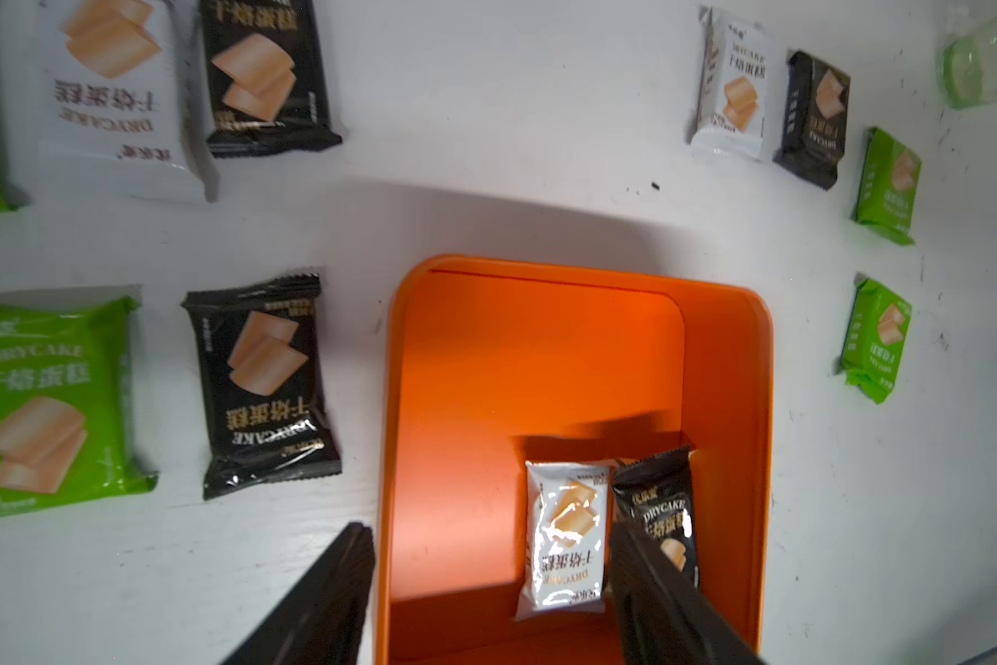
> If x runs from the photo's left edge rightward, is the green packet at x=54, y=439's x minus the black cookie packet at x=261, y=36's x positive? Return JSON.
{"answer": "no"}
> If this photo were printed on thin paper and held up to a light, would the green packet at x=54, y=439 look to the right or left of the black cookie packet at x=261, y=36 when seen from the back? Return JSON.
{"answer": "right"}
> Compared with the black cookie packet at x=261, y=36, does the green packet at x=54, y=439 have more room between it and the photo's bottom edge? Return JSON.
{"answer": "no"}
> If the picture loses rows of pixels from its bottom, does the black cookie packet at x=261, y=36 outlast the green packet at x=54, y=439? Return JSON.
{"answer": "yes"}
